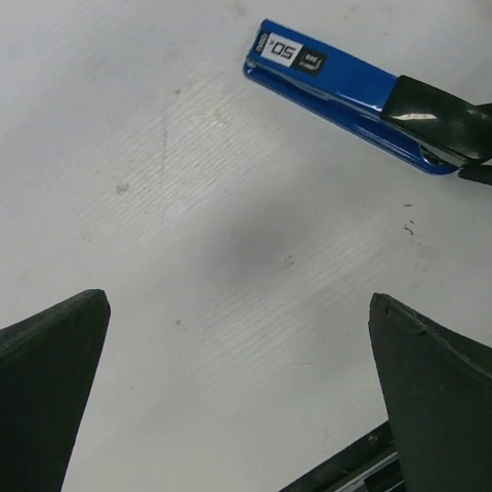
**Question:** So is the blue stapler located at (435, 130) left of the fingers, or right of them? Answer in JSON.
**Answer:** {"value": "right"}

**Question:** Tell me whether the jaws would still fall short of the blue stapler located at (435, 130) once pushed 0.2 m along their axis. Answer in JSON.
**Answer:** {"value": false}

